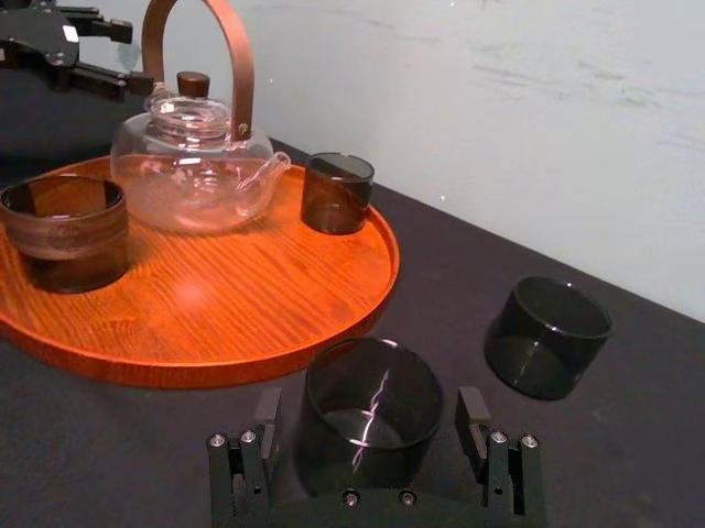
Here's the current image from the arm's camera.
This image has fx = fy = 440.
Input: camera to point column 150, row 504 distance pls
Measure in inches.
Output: Around 7.6 in
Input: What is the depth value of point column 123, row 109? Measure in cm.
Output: Around 63.7 cm
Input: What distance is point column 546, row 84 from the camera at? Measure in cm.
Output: Around 42.5 cm
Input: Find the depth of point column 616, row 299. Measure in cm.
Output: Around 42.0 cm
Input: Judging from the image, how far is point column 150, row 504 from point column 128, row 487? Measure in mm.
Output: Around 14 mm
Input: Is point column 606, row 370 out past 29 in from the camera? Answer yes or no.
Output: No
